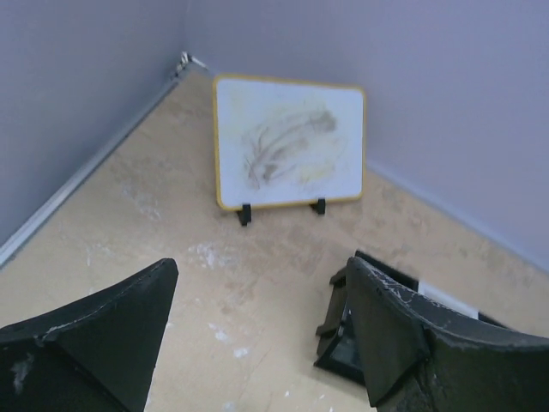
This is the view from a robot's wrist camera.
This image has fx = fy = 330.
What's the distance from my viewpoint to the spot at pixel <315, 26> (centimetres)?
I'd estimate 58 centimetres.
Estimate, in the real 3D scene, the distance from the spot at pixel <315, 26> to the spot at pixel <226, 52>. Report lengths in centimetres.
About 20 centimetres apart.
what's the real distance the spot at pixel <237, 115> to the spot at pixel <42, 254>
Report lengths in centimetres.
I'd say 34 centimetres.
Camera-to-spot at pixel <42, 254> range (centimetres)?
Depth: 44 centimetres.
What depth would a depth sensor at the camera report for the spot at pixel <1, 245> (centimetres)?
Its depth is about 43 centimetres.
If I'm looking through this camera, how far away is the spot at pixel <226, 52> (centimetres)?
I'd estimate 68 centimetres.
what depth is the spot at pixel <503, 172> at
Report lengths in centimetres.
That's 66 centimetres.
